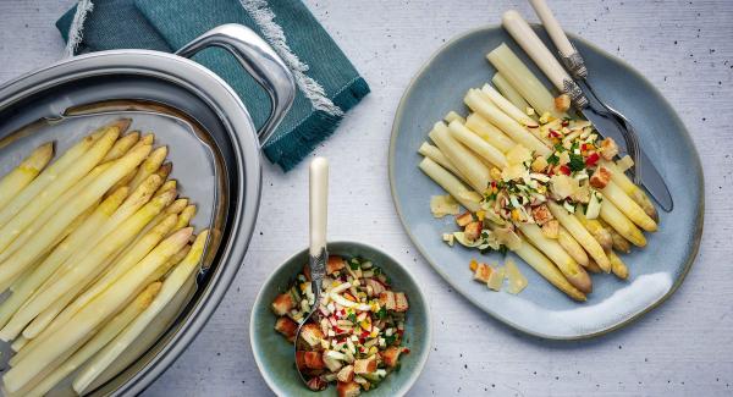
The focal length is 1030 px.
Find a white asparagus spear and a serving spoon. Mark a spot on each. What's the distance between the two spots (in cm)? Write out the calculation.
White asparagus spear: at (144, 316), depth ≈ 82.4 cm
Serving spoon: at (317, 248), depth ≈ 85.0 cm
Difference in the image plane ≈ 14.6 cm
Depth difference = 85.0 − 82.4 = 2.6 cm
Distance = √(difference in the image plane² + depth difference²) = √(14.6² + 2.6²) = 14.8 cm
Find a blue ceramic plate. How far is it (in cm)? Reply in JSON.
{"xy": [539, 291], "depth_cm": 94.4}
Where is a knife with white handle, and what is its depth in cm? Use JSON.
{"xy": [583, 100], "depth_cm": 93.2}
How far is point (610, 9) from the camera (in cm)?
96.5
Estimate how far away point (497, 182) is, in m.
0.917
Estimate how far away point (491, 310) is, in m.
0.927
